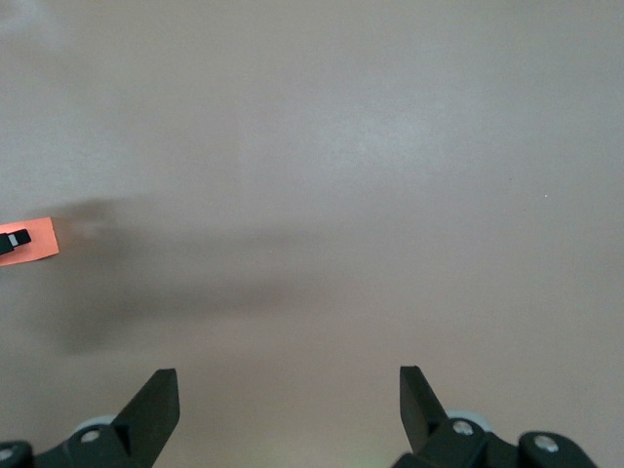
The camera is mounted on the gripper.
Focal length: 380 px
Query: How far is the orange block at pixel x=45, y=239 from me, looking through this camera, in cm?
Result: 61.7 cm.
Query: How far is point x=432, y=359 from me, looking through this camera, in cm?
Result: 66.6 cm.
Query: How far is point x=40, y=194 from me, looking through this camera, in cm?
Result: 63.8 cm.
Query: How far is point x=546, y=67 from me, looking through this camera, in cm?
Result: 59.1 cm.
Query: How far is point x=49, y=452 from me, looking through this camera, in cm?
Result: 10.6 cm.
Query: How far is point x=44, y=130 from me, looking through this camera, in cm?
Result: 62.3 cm.
